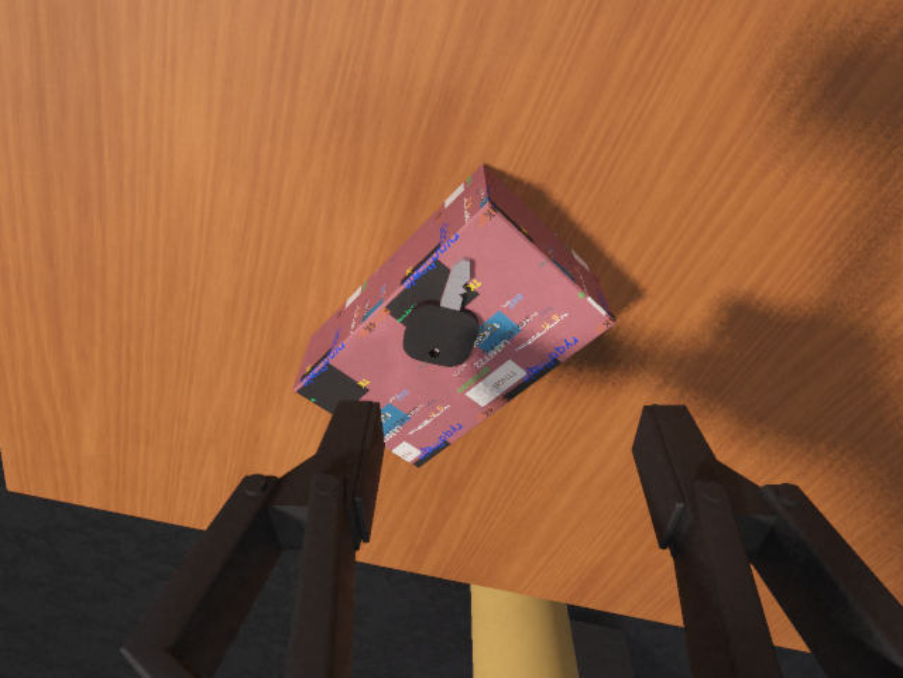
**Question:** Estimate how far the key located at (x=443, y=324) sits to the left or right of the gripper tips. Use a full sentence.
**Answer:** I need to move sideways to line up with the key located at (x=443, y=324), and the move is 1.9 centimetres left.

**Question:** How far should the hand move laterally to line up with the box located at (x=510, y=304)? Use a full sentence.
**Answer:** Centering the tool tip on the box located at (x=510, y=304) calls for a sideways translation of 0.3 centimetres right.

**Question:** How far left/right must the TCP travel to sit in line with pixel (x=779, y=403)? Use a full sentence.
**Answer:** In the left-right direction, pixel (x=779, y=403) is displaced from the claw by 13.6 centimetres right.

**Question:** What is the forward (approach-axis) distance from the jaw tips to the box located at (x=510, y=304)? Use a full sentence.
**Answer:** Moving straight along its axis, the tool tip reaches the level of the box located at (x=510, y=304) after 5.6 centimetres.

**Question:** Find the left/right offset of pixel (x=136, y=276) relative to the tips of the gripper. Use a full sentence.
**Answer:** The side-to-side move that centers the gripper on pixel (x=136, y=276) is 14.2 centimetres left.

**Question:** what's the forward distance to the key located at (x=443, y=324) from the fingertips along the gripper's axis
Use a full sentence.
**Answer:** Looking down the gripper's axis, the fingertips are behind the key located at (x=443, y=324) by 5.2 centimetres.

**Question:** Is pixel (x=11, y=160) still farther away than 5 centimetres along the line the tool tip is pointing? Yes or no?
**Answer:** yes

**Question:** Pixel (x=11, y=160) sideways from the fingers: how far? Use a full sentence.
**Answer:** The TCP must translate sideways to align with pixel (x=11, y=160), by 17.0 centimetres left.

